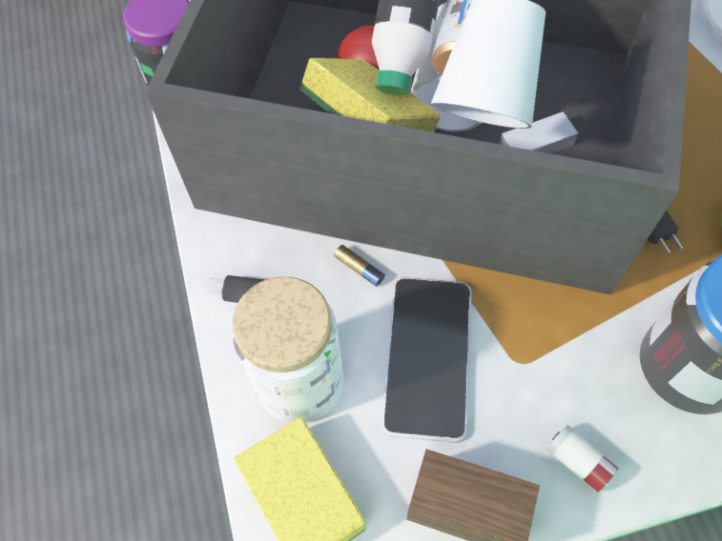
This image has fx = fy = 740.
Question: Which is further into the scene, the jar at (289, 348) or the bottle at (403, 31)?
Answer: The bottle.

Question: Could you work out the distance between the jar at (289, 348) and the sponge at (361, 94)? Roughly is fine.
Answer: About 10 inches.

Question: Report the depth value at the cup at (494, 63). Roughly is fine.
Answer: About 21 inches.

